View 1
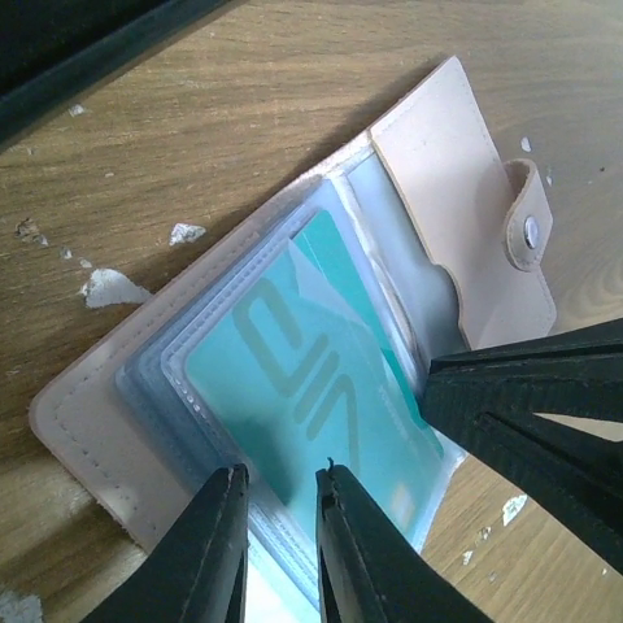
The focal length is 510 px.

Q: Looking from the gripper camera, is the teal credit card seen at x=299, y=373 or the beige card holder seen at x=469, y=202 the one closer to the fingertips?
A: teal credit card
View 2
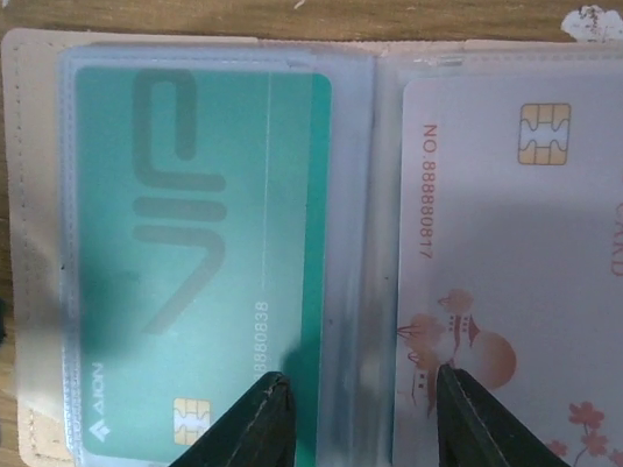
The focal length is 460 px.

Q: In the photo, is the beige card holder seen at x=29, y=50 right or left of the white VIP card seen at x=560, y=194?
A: left
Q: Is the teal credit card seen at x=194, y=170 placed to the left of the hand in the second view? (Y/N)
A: Y.
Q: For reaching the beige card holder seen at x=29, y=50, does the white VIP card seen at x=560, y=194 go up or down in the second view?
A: up
